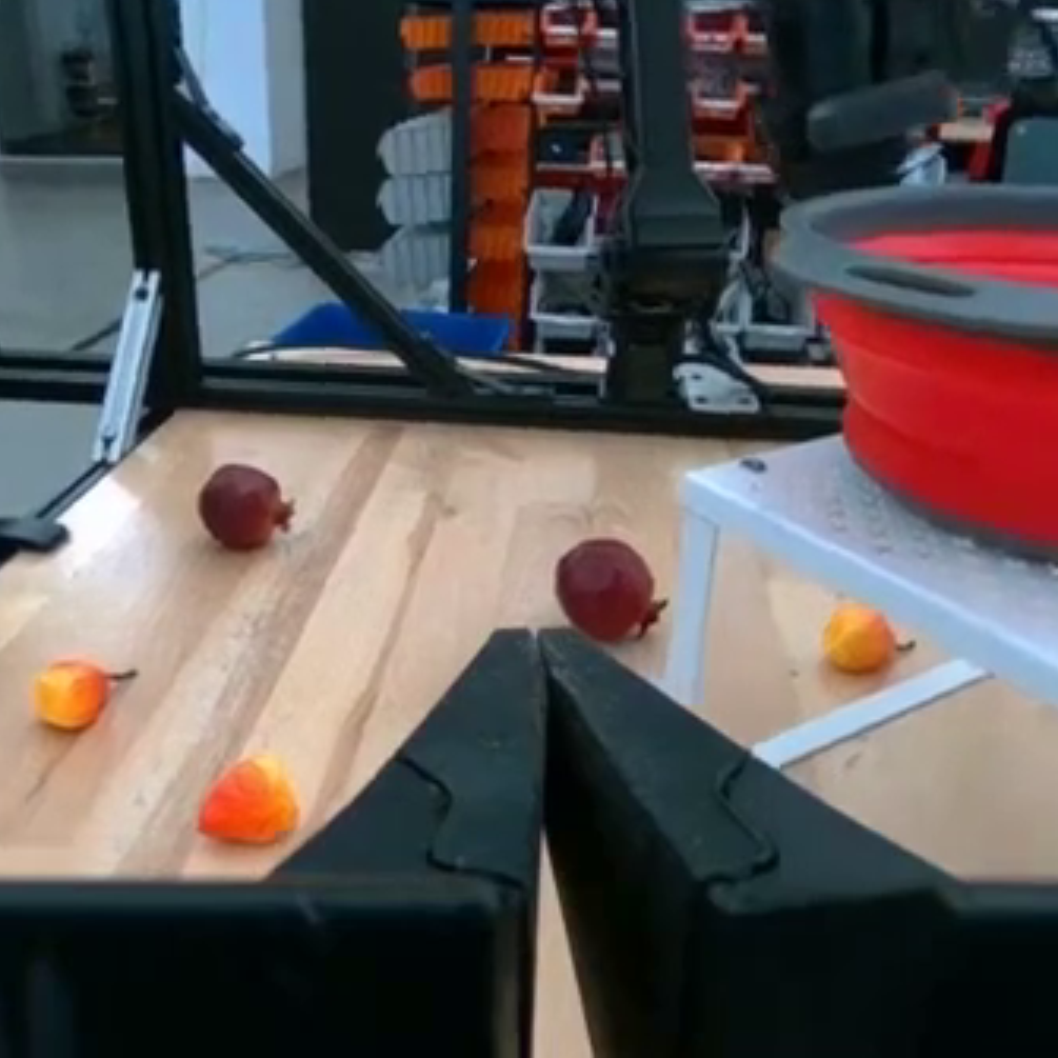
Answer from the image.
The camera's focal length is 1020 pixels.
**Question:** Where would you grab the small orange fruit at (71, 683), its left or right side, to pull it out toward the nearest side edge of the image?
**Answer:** left

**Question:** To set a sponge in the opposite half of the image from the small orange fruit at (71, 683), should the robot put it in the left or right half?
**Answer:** right

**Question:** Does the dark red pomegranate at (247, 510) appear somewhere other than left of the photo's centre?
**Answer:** no

